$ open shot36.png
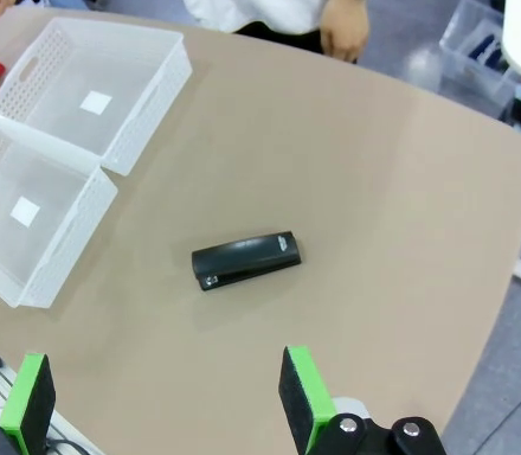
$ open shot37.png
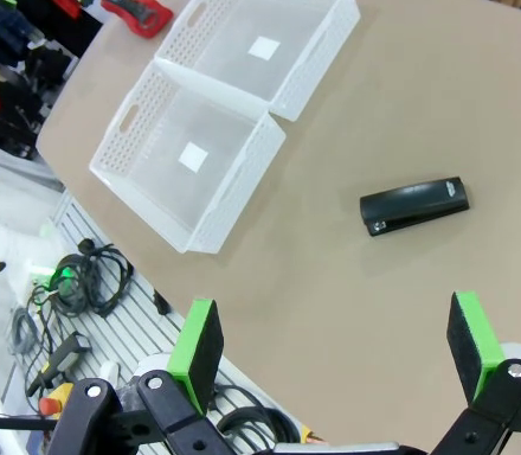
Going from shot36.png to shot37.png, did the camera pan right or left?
Left
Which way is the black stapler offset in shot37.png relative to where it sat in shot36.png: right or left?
Right
